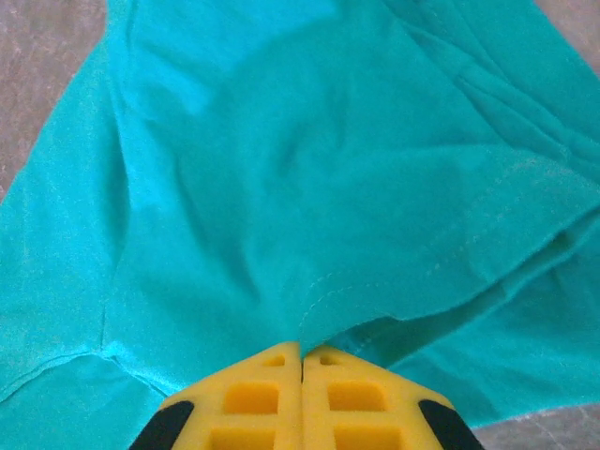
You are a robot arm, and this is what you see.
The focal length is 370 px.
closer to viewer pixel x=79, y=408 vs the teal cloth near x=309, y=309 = the teal cloth near x=309, y=309
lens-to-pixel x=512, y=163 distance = 4 inches
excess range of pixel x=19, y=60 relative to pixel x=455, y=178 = 4 inches
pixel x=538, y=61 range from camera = 4 inches
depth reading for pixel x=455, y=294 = 4 inches
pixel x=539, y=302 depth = 4 inches
